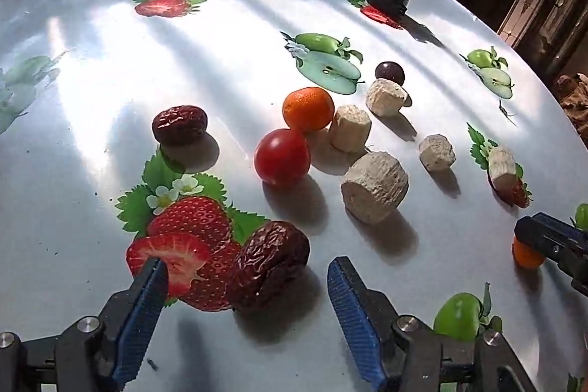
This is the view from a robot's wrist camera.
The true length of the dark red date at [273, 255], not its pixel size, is 0.04m.
